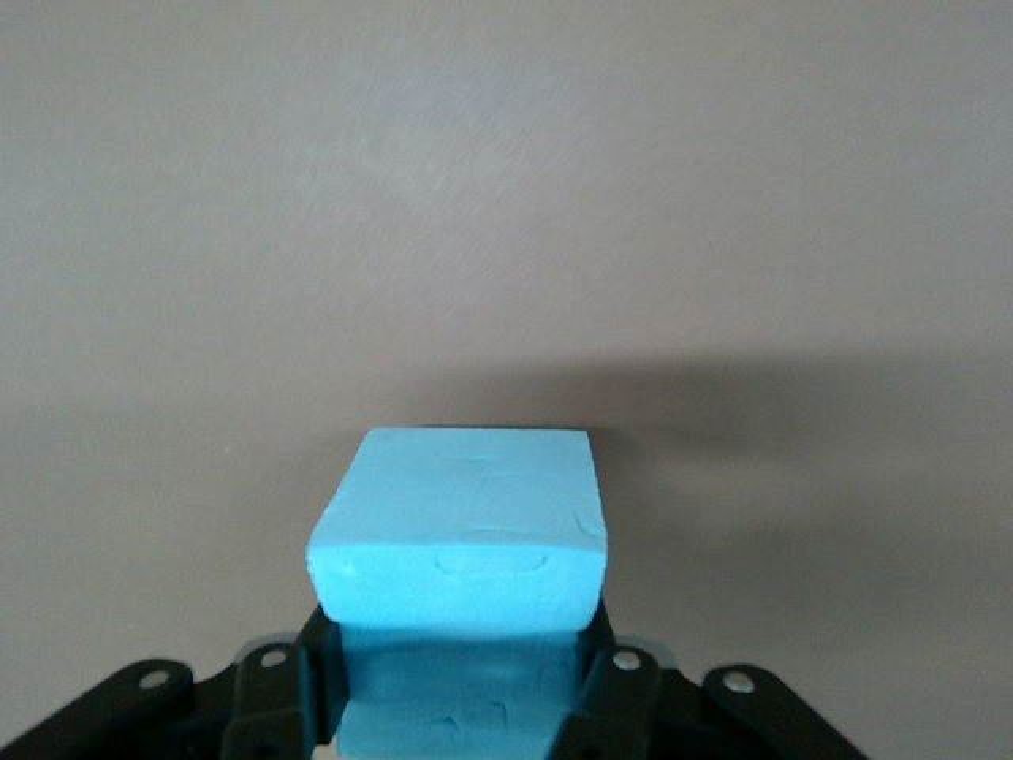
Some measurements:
Check whether the width of the block at (455, 531) is under 9 centimetres.

Yes.

Looking at this photo, what's the depth of the block at (455, 531)?

12.2 centimetres.

